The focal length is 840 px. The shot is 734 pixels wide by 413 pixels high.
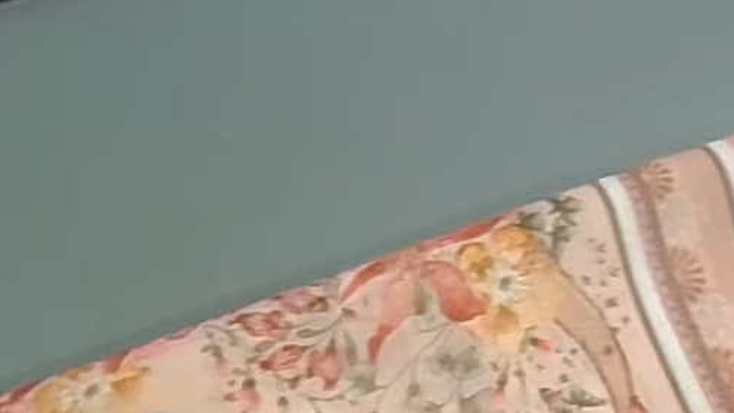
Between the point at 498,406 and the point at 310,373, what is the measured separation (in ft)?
0.270

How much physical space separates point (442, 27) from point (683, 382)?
0.821 feet

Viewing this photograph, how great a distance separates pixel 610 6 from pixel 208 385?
30.5 centimetres

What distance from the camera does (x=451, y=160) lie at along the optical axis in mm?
506

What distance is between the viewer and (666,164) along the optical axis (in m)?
0.379

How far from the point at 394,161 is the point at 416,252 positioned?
14.3 centimetres

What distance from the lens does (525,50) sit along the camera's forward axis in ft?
1.609

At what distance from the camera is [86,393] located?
1.191 ft

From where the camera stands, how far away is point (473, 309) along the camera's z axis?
1.199 ft

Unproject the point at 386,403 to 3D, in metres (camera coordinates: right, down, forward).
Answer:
(0.009, 0.084, 0.358)

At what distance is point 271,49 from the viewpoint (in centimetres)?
49.3

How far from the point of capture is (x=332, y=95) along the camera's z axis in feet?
1.644

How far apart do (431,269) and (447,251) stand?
0.011 metres

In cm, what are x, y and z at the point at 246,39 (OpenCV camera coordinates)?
(-6.8, -9.6, 49.0)

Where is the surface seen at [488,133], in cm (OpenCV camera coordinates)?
(7.5, -4.4, 50.4)

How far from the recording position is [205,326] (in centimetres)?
37.0

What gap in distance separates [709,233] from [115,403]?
271 millimetres

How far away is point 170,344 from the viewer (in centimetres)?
36.8
